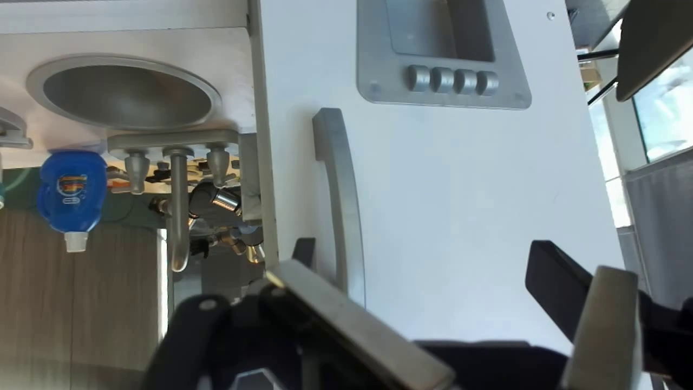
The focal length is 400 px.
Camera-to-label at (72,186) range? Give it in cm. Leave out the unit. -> 49.0
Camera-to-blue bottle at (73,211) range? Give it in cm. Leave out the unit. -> 48.9
